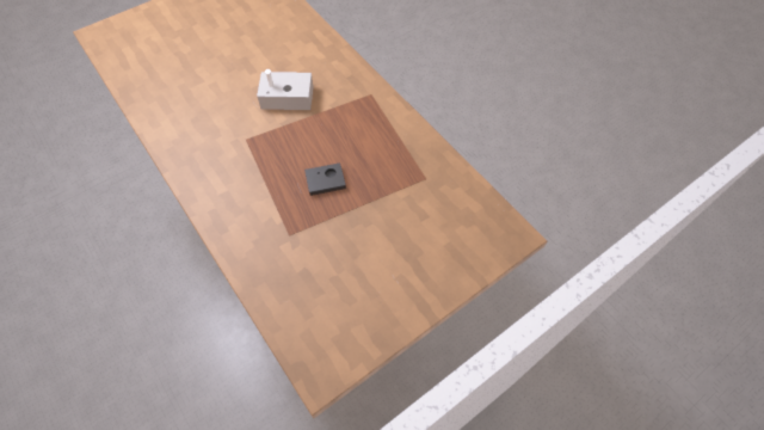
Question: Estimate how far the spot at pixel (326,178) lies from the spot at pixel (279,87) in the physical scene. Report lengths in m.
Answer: 0.261

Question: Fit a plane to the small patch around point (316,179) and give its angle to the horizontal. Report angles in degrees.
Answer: 1

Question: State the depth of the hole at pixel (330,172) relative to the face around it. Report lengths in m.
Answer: 0.011

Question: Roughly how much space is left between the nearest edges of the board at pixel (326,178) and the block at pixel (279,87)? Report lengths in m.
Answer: 0.176

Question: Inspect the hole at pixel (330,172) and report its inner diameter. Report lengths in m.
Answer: 0.025

